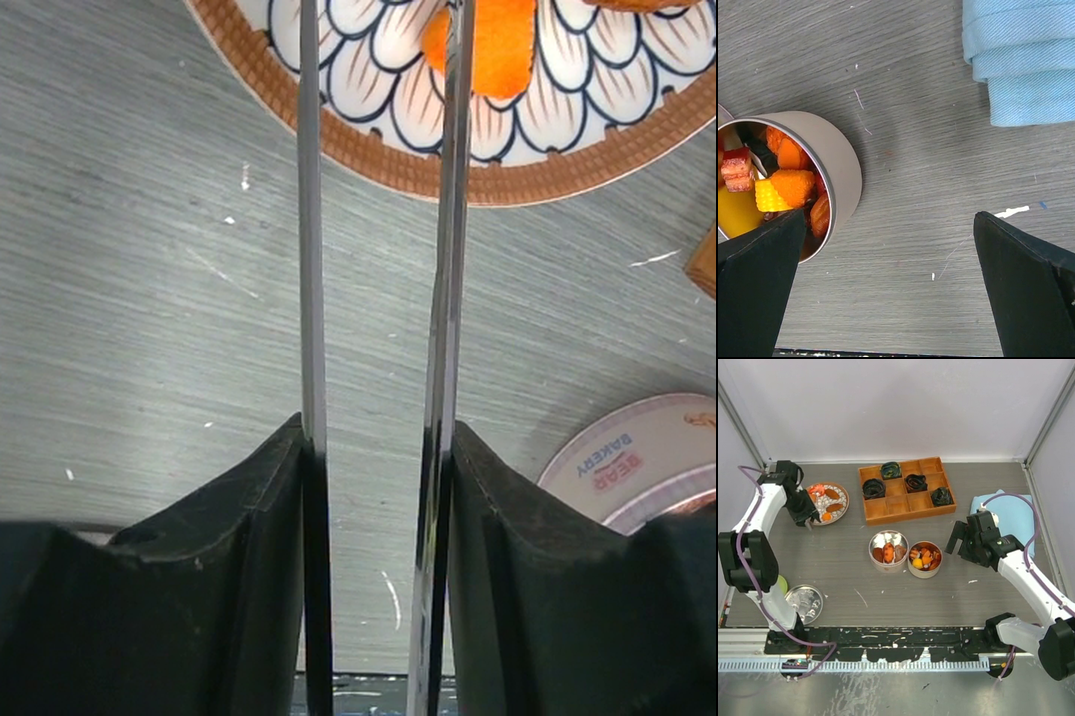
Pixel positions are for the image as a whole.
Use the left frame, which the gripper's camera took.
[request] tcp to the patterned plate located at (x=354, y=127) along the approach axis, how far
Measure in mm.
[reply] Roughly 84 millimetres.
